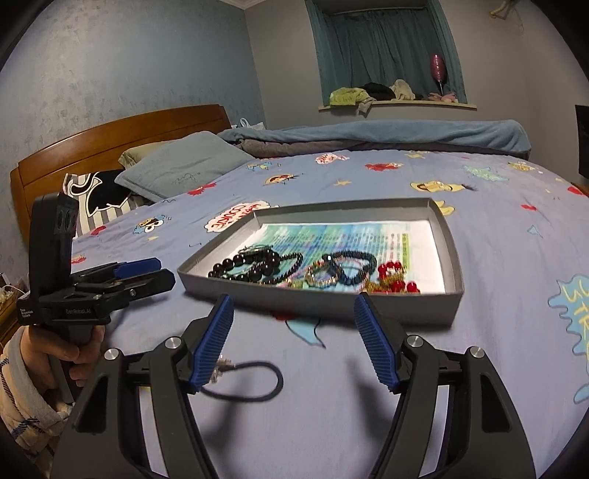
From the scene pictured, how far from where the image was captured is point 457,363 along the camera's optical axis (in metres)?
0.060

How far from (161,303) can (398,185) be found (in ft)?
1.670

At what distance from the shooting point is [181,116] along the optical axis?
130.8 centimetres

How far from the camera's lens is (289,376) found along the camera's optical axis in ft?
0.443

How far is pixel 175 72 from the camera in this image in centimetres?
121.2

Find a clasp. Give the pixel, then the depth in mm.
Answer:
[250,380], 137 mm

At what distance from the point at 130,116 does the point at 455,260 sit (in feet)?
5.454

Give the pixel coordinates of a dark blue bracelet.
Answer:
[349,265]

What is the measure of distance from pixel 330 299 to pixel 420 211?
0.204m

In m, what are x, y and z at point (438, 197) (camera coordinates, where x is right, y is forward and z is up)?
(0.279, 0.358, 0.085)

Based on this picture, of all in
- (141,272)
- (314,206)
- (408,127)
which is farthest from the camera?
(408,127)

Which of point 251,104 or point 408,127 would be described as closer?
point 408,127

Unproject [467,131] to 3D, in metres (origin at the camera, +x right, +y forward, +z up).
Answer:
(0.809, 0.713, 0.508)

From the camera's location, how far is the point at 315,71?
1810 millimetres

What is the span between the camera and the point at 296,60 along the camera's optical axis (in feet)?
5.941

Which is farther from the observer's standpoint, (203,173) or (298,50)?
(298,50)

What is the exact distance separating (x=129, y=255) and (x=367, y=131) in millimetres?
1095

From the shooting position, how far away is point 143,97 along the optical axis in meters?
1.054

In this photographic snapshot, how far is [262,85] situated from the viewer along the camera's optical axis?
6.896ft
